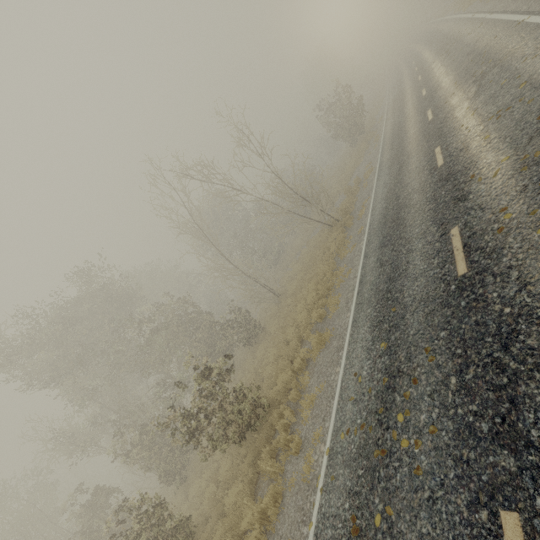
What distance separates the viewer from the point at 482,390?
354cm

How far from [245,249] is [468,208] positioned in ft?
79.8

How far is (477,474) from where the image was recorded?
3.07 metres

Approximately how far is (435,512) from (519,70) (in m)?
10.5

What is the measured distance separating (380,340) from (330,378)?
230cm

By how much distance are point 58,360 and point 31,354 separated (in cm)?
233

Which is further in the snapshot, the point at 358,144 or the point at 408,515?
the point at 358,144

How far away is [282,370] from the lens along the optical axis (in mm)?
10172

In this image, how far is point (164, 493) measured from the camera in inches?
697

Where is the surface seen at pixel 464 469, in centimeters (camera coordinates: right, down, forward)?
(232, 238, 322)

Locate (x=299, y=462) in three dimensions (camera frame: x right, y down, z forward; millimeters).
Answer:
(732, 4845, 6785)

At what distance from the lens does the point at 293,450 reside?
22.9ft

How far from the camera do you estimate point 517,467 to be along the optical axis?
2799mm

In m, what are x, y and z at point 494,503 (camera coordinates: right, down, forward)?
(2.33, 2.42, 2.80)

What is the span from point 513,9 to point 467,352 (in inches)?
599

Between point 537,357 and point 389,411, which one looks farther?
point 389,411

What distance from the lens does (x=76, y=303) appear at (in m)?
18.2

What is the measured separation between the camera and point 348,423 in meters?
5.65

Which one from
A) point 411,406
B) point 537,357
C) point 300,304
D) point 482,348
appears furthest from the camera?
point 300,304

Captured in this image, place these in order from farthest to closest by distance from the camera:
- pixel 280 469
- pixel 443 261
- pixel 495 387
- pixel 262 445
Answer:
pixel 262 445 → pixel 280 469 → pixel 443 261 → pixel 495 387

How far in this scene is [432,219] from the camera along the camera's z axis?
6992 millimetres

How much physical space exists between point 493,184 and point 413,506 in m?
6.01

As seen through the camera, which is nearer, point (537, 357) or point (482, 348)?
point (537, 357)
